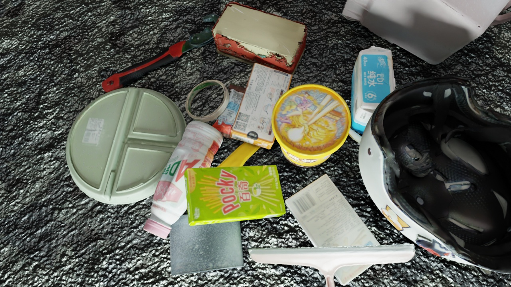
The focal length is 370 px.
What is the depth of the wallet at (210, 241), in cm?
60.1
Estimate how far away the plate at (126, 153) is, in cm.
66.8
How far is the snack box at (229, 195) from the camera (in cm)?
58.7
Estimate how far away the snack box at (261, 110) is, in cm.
65.4
